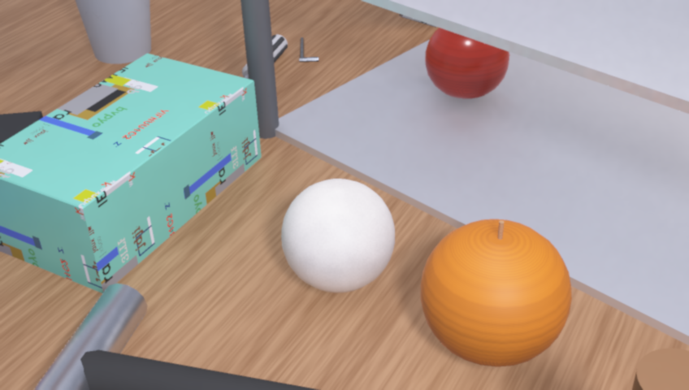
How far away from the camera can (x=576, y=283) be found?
52.2 cm

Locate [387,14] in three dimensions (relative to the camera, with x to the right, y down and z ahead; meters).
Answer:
(0.042, -0.175, 0.855)

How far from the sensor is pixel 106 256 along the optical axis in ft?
1.714

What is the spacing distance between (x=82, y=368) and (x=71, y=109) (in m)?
0.205

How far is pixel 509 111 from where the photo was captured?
68.3 cm

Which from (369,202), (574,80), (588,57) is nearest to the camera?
(588,57)

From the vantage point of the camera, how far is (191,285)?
0.535m

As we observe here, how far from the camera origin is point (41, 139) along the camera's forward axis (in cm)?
55.5

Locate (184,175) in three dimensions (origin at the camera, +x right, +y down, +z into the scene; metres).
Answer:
(-0.104, -0.013, 0.570)

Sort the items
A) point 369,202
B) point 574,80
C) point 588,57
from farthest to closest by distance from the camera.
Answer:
1. point 574,80
2. point 369,202
3. point 588,57

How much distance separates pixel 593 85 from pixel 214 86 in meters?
0.311

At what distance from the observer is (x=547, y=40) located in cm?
47.7

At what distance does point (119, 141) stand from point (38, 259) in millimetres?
89

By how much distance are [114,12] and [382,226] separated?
14.80 inches

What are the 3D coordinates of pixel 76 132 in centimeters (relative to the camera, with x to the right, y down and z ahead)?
(-17.0, -4.0, 56.0)

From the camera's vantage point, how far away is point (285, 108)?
2.329 feet

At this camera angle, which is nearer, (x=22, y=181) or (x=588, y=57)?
(x=588, y=57)

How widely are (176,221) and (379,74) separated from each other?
245 millimetres

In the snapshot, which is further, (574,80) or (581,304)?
(574,80)

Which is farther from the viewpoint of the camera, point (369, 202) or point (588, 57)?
point (369, 202)

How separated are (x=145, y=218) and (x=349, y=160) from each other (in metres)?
0.158

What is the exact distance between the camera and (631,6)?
50.9 cm

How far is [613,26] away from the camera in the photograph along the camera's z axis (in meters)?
0.488
